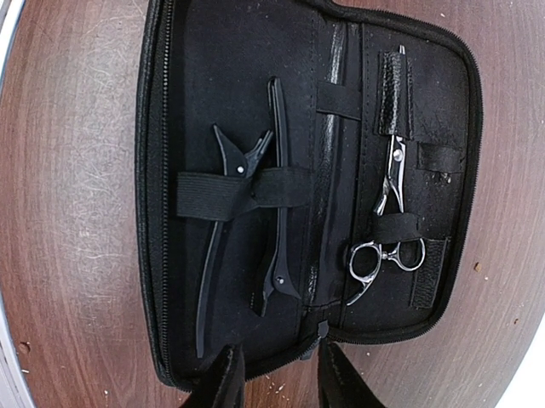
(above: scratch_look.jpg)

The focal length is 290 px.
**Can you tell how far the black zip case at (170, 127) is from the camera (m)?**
0.108 meters

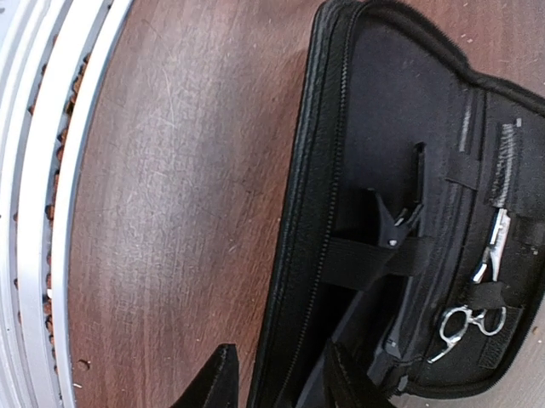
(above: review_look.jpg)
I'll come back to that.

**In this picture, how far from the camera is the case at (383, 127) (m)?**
0.115 meters

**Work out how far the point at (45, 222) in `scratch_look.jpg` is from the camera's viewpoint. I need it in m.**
0.127 meters

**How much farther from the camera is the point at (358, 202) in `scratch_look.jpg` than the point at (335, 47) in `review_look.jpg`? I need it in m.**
0.071 meters

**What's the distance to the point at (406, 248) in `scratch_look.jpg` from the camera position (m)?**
0.175 meters

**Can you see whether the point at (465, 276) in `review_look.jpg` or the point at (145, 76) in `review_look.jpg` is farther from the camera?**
The point at (465, 276) in `review_look.jpg`

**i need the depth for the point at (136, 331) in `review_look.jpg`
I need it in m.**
0.142 meters

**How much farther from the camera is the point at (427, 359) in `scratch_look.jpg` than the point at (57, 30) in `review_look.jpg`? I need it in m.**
0.119 meters

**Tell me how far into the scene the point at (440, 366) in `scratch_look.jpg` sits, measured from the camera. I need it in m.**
0.244 meters

